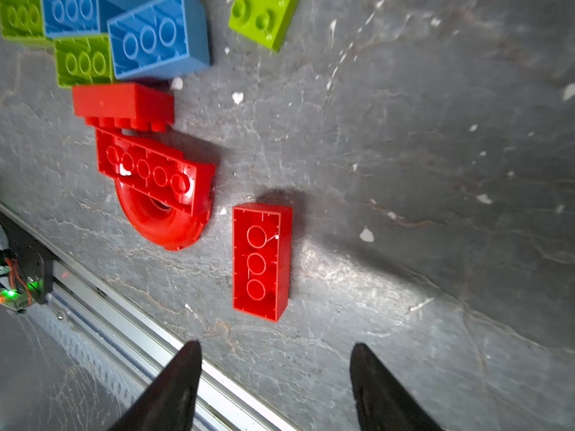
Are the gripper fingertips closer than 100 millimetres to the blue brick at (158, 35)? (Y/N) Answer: N
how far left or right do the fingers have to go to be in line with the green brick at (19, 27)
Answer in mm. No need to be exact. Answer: 214 millimetres to the left
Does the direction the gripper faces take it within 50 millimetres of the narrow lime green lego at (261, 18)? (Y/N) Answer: N
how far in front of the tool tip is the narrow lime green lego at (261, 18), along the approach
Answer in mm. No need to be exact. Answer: Approx. 98 millimetres
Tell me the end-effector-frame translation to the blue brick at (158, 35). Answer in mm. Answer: 71 millimetres to the left, then 114 millimetres up, then 118 millimetres forward
